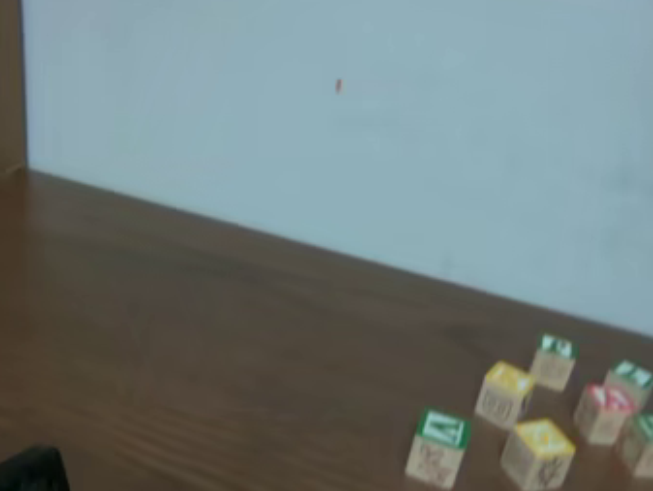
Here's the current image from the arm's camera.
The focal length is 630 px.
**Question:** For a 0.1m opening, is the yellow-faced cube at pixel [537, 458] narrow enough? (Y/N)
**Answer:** Y.

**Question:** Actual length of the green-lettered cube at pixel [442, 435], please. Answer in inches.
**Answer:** Roughly 1.7in.

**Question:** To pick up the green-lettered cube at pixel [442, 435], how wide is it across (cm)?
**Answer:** 2.9cm or so.

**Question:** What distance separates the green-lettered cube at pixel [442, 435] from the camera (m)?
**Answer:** That's 0.375m.

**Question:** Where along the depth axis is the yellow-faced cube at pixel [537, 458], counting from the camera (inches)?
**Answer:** 14.8in, roughly.

